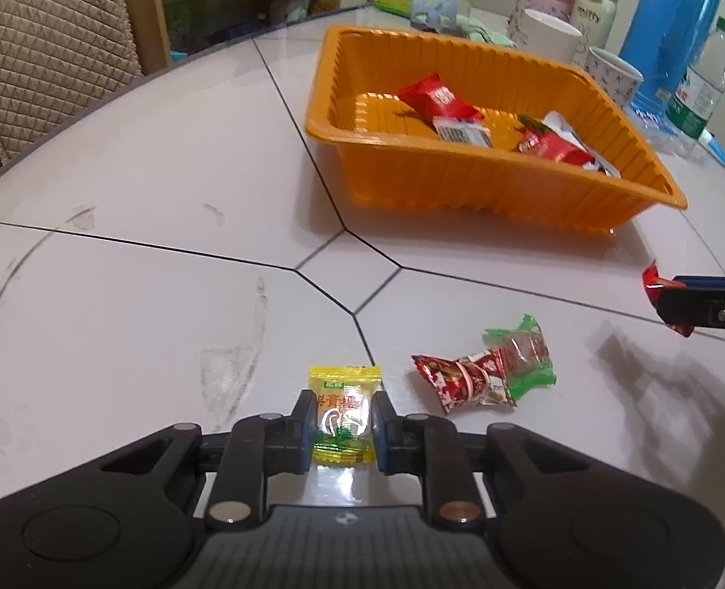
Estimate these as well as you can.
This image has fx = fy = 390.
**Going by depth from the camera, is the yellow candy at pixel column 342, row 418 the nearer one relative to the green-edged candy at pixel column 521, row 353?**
yes

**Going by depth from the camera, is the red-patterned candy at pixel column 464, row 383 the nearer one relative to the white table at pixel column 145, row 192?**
yes

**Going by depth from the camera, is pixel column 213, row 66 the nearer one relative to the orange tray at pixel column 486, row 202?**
no

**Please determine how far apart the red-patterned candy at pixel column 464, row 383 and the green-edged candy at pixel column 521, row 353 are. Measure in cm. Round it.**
I get 4 cm.

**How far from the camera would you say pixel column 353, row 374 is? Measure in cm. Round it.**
About 16 cm.

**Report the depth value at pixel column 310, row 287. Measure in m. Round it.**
Approximately 0.22 m.

